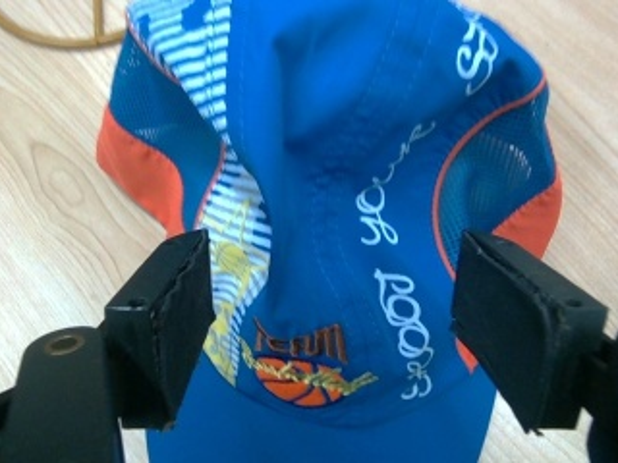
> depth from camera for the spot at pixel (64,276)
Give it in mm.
Somewhere near 204 millimeters.
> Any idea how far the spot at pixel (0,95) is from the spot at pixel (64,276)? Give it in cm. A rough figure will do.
About 11 centimeters, straight-line.
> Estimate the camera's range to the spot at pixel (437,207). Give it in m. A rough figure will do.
0.15 meters, roughly.
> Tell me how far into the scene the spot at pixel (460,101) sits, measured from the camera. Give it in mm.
Maybe 122 millimeters.
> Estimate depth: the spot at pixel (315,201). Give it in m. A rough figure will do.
It's roughly 0.13 meters from the lens.
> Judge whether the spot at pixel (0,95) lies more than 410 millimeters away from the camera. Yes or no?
no
